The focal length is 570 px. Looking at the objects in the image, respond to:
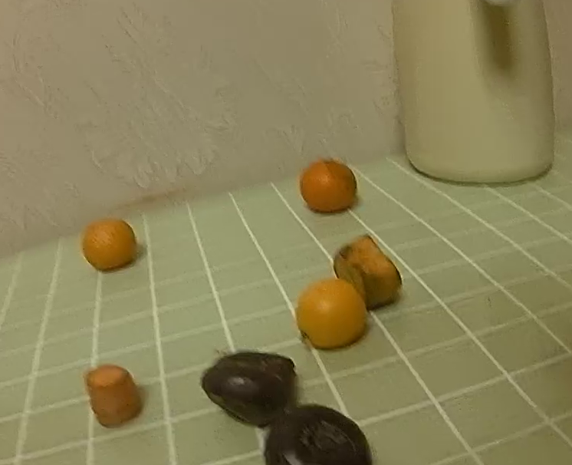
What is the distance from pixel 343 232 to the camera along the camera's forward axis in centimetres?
39.6

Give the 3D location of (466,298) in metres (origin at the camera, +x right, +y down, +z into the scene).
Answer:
(0.099, 0.033, 0.299)

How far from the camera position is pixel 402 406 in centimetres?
23.1

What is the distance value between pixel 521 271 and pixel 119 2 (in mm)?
378

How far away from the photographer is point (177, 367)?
0.916 feet

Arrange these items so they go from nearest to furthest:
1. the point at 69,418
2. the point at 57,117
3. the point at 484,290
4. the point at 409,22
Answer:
the point at 69,418
the point at 484,290
the point at 409,22
the point at 57,117

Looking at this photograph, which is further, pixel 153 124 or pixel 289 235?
pixel 153 124

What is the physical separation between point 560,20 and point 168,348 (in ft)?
1.775

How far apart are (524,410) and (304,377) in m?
0.103

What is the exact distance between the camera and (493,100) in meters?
0.410

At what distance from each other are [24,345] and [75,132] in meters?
0.222

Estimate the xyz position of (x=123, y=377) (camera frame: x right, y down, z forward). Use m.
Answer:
(-0.074, 0.065, 0.245)

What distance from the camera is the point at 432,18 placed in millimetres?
404

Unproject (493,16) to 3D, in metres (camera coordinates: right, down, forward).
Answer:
(0.154, -0.165, 0.383)

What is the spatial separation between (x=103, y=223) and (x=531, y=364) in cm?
29.7

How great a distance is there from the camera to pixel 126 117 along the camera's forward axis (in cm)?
48.7

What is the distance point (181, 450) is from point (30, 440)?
3.22 inches

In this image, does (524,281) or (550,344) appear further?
(524,281)

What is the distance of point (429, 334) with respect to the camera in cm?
27.4

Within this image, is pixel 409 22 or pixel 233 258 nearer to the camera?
pixel 233 258

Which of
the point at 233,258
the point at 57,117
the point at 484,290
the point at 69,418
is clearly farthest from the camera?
the point at 57,117

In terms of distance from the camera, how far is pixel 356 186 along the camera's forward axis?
476 millimetres

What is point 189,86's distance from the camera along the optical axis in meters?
0.493
